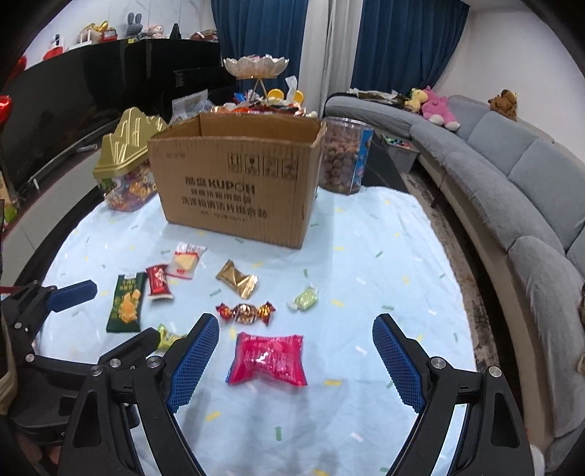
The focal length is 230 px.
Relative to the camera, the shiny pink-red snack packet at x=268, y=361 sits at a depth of 18 cm.
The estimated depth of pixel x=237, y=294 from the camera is 26 cm.
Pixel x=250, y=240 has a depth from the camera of 33 cm.
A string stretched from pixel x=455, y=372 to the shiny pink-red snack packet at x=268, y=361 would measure 15 cm.
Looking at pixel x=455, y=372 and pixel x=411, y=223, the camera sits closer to pixel x=455, y=372.
